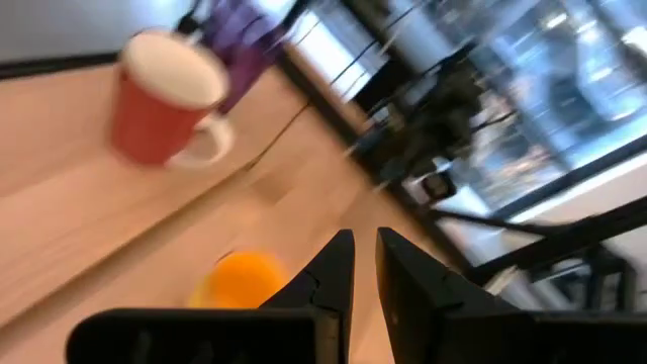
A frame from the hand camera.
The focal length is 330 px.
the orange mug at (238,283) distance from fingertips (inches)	12
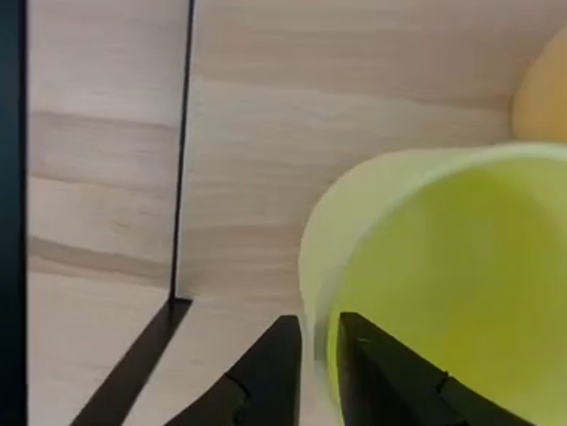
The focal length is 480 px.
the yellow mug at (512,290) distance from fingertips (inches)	3
